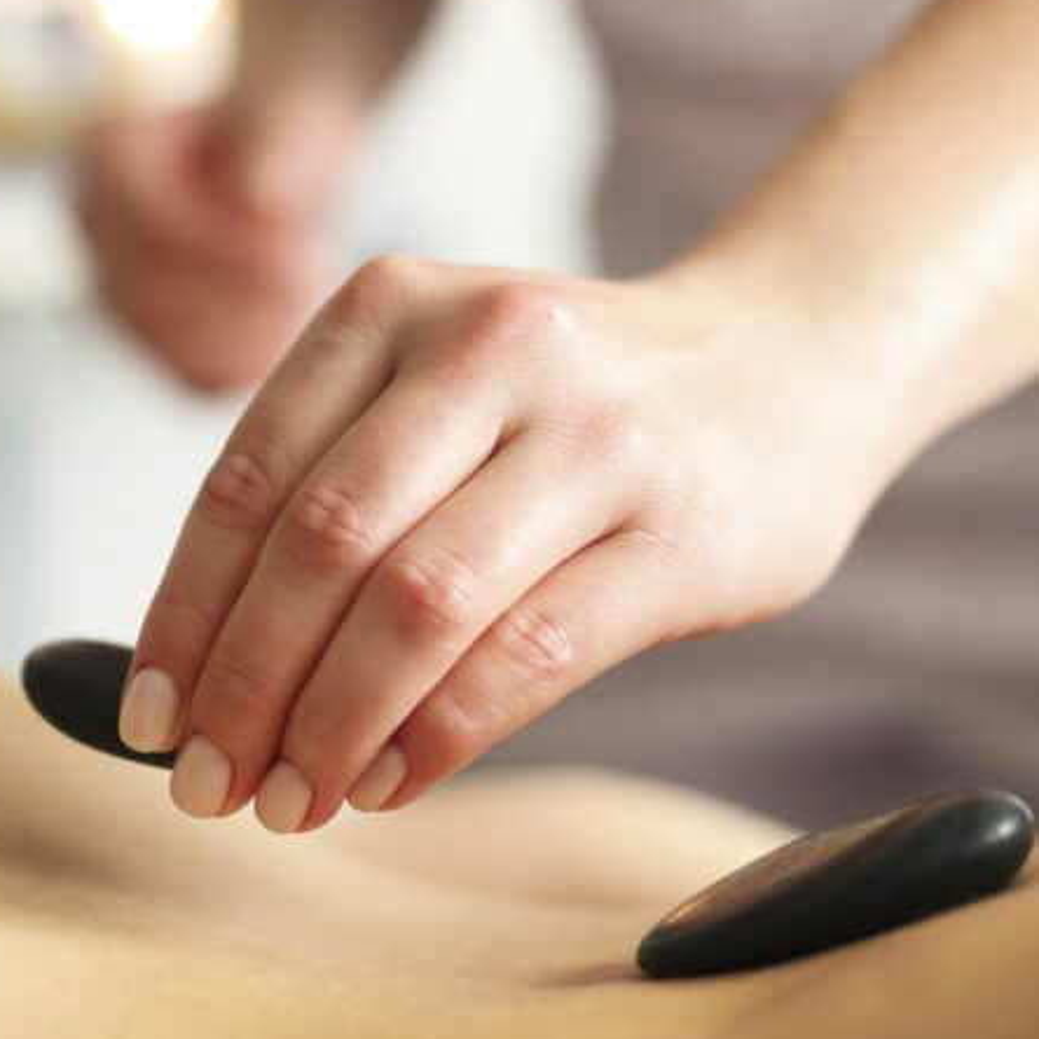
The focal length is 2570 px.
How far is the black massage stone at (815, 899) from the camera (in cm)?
42.9
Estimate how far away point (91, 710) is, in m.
0.58
